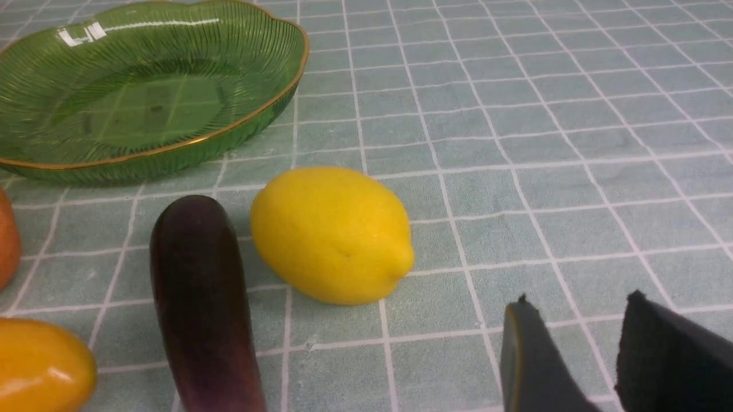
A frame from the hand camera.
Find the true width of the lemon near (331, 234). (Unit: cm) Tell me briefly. I'd estimate 8.0cm.
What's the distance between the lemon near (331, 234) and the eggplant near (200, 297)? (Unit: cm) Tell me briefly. The distance is about 6.1cm.
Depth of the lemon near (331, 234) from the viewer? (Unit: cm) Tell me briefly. Close to 23.2cm.
